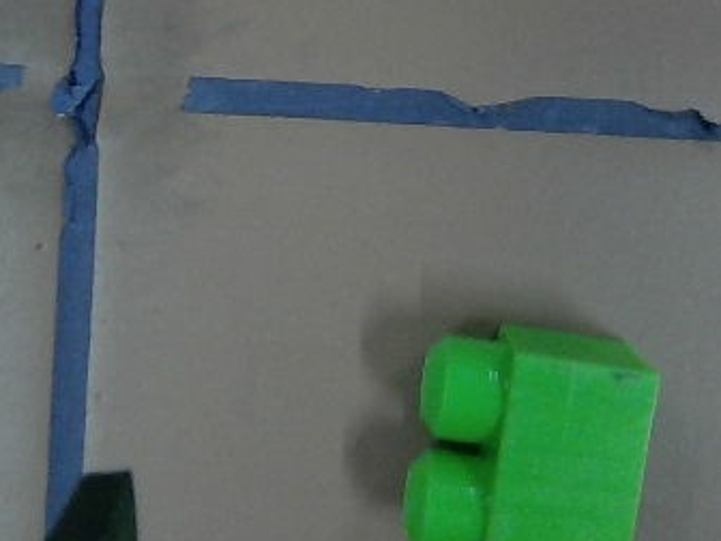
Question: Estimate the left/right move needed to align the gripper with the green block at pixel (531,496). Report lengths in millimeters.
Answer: Looks like 31 mm right.

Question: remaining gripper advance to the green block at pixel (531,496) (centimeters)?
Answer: 8.7 cm along the approach axis.

